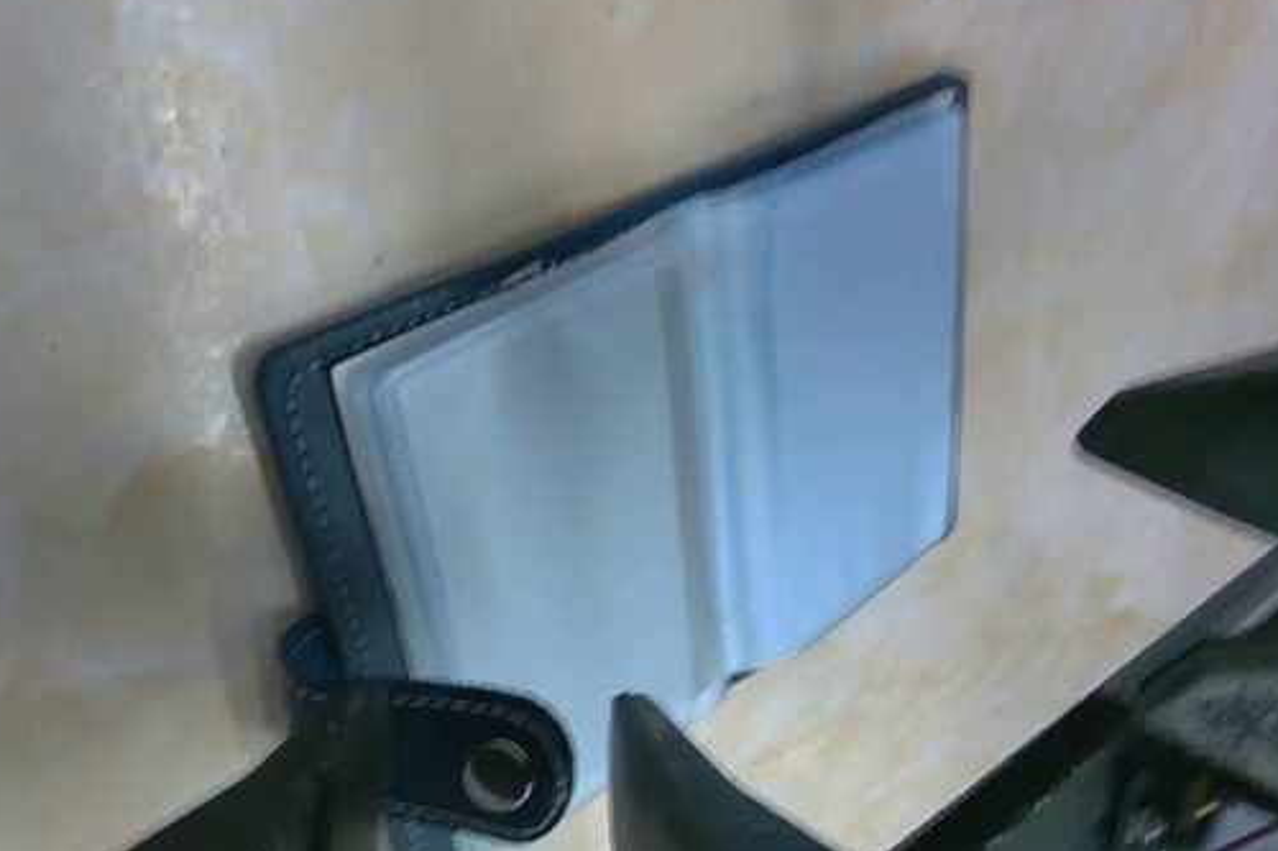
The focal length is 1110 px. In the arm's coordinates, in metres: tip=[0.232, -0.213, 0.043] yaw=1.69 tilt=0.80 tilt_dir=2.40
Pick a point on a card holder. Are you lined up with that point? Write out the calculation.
Card holder: pixel (617, 448)
Where the gripper would land if it went straight down: (488, 721)
Error right in the image ≈ 0.043 m
Error up in the image ≈ 0.026 m
Image right, in the arm's axes = (cos(yaw), sin(yaw)) = (cos(1.69), sin(1.69)) = (-0.119, 0.993)
Image up, in the arm's axes = (-sin(yaw), cos(yaw)) = (-0.993, -0.119)
Move = error right * image right + error up * image up = 0.043 * (-0.119, 0.993) + 0.026 * (-0.993, -0.119) = (-0.031, 0.040) m
Target = tip + move = (0.232, -0.213) + (-0.031, 0.040) = (0.201, -0.173) m
Distance to move = sqrt((-0.031)^2 + 0.040^2) = 0.051 m
Lined up (within 0.02 m)? 0.051 >= 0.02, so no
